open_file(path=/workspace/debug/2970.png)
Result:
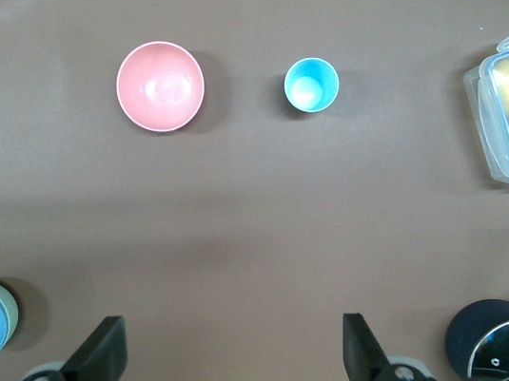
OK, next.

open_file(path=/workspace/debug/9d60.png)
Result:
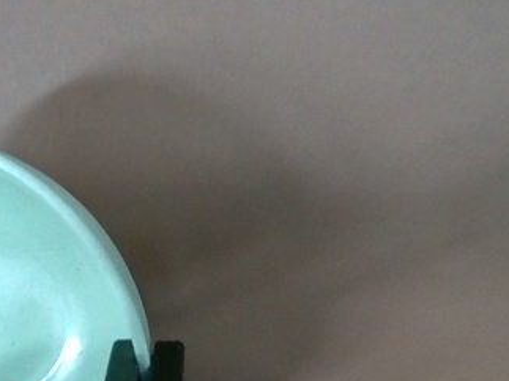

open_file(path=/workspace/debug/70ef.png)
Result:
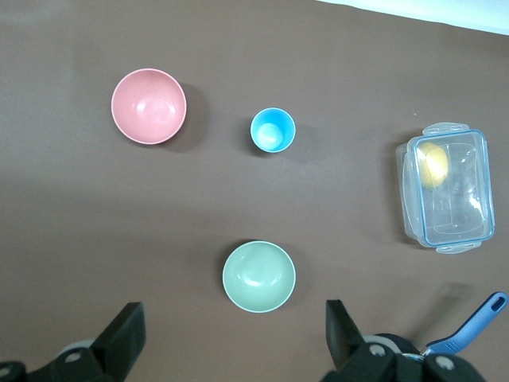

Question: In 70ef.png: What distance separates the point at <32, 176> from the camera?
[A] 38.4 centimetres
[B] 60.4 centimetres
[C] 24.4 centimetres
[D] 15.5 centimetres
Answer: [B] 60.4 centimetres

